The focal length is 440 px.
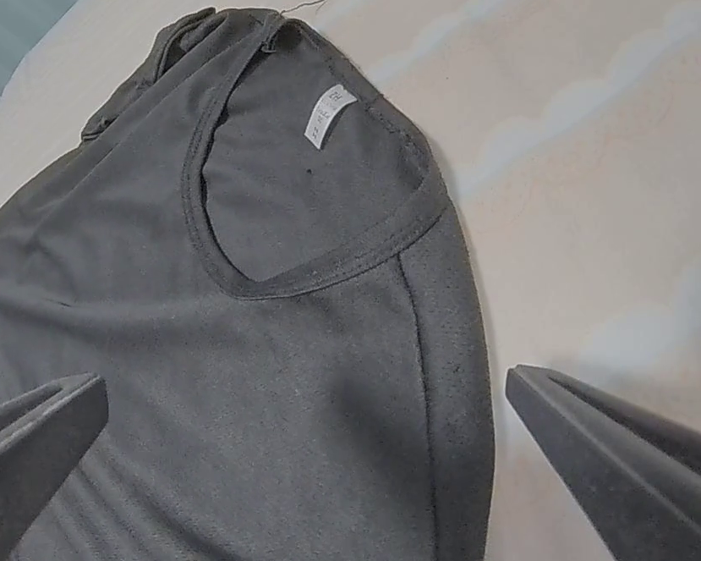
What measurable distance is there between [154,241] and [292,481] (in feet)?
0.50

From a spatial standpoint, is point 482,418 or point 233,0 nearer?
point 482,418

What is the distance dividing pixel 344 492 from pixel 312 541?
1.9 centimetres

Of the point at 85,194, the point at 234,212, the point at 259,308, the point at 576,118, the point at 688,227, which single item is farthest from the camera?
the point at 85,194

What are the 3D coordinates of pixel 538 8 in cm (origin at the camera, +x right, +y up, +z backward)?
(8.5, 11.0, -15.7)

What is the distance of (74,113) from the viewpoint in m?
0.44

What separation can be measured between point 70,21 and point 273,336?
1.19m

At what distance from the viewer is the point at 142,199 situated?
251 mm

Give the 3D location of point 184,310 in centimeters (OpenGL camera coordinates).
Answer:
(-7.7, -1.6, -20.2)

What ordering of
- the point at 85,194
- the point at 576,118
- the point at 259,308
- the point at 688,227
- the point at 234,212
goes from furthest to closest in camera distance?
the point at 85,194 > the point at 234,212 > the point at 259,308 > the point at 576,118 > the point at 688,227

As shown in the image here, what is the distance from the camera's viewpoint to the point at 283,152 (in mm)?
206

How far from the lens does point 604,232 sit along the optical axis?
12.3cm

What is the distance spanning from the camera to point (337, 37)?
0.728ft

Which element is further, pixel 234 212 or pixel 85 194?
pixel 85 194

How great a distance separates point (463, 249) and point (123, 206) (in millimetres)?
220

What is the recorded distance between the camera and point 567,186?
0.436ft

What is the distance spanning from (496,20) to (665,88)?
3.20 inches

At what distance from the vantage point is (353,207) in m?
0.17

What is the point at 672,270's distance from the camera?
109mm

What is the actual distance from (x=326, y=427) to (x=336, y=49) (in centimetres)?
18.0

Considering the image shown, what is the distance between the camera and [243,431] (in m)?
0.16

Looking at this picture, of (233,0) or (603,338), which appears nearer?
(603,338)

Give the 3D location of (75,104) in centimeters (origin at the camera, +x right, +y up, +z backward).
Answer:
(-34.6, 20.6, -45.3)
